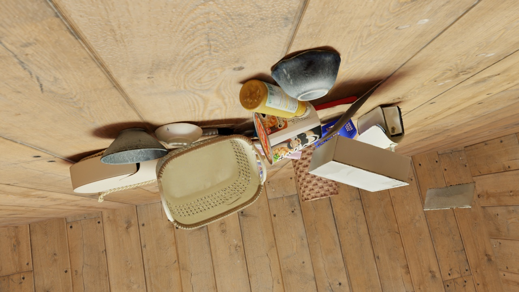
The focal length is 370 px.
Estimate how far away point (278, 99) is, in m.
0.66
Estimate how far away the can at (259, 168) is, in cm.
116.5
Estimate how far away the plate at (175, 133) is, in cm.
82.7
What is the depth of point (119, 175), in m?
0.93
